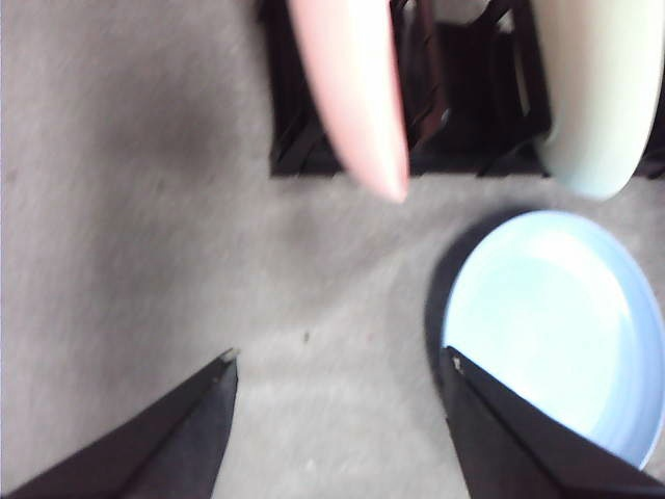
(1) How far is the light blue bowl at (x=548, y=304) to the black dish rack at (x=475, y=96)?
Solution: 16.6 cm.
